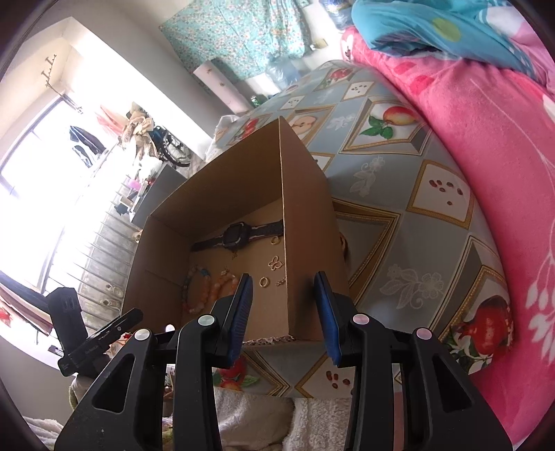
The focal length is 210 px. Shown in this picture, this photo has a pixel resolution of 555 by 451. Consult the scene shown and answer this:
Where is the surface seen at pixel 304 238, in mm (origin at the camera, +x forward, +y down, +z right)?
(150, 7, 15)

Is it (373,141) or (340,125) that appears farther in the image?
(340,125)

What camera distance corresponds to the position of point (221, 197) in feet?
1.12

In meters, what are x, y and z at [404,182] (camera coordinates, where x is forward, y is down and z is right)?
(0.212, -0.053, 0.139)

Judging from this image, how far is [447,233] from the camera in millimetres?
154

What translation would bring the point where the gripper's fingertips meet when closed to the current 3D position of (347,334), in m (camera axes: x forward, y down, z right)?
(-0.057, 0.005, 0.023)

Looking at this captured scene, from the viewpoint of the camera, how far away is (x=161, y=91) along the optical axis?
4.699ft

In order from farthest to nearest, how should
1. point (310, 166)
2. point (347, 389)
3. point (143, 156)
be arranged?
point (143, 156)
point (310, 166)
point (347, 389)

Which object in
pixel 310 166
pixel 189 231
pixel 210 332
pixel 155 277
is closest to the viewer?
pixel 210 332

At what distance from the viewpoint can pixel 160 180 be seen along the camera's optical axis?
1.57 m

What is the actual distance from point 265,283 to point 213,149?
1.805 ft

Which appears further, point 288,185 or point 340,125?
point 340,125

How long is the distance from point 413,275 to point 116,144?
3.01 metres

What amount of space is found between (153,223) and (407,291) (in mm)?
429

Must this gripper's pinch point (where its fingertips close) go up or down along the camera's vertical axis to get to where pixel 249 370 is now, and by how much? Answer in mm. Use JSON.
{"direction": "down", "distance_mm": 145}

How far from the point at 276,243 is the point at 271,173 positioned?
10.1 cm

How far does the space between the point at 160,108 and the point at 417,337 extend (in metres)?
2.29

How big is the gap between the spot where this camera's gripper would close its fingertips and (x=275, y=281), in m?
0.15

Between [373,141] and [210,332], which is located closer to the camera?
[210,332]

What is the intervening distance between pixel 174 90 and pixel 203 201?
6.608 feet

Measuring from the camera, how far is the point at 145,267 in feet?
1.06

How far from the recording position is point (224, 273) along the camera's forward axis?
332mm

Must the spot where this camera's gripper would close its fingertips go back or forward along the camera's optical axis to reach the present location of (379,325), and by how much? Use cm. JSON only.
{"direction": "back", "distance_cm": 5.8}

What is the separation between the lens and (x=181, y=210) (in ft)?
1.19

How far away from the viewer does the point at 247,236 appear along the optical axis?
1.092 ft

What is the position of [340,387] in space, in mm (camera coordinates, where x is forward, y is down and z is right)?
(162, 158, 57)

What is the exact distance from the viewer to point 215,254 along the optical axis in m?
0.38
